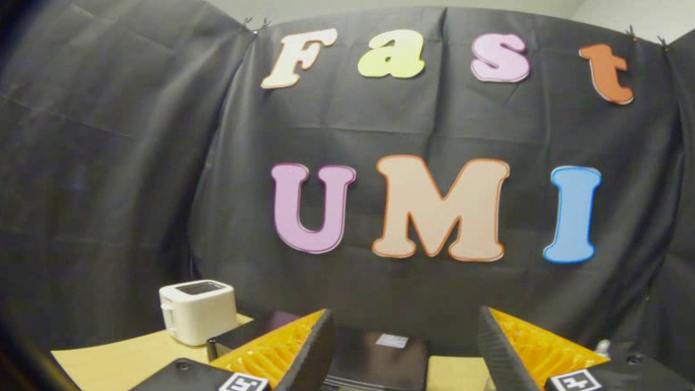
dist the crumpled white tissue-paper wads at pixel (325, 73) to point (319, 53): not found
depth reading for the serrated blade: can't see any serrated blade
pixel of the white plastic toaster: (197, 311)
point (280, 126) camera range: 38.0 inches
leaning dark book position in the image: not visible
